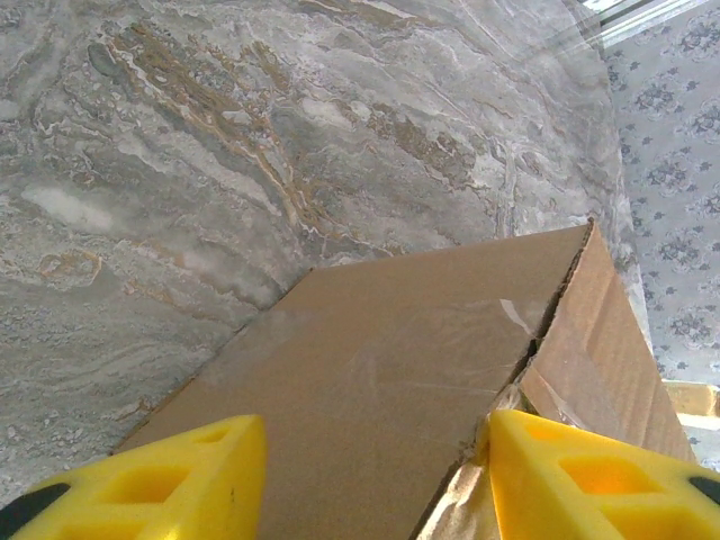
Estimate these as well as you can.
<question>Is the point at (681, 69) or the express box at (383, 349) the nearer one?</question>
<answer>express box at (383, 349)</answer>
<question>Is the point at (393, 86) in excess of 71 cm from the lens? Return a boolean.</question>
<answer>False</answer>
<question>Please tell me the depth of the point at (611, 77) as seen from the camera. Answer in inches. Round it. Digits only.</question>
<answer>27</answer>
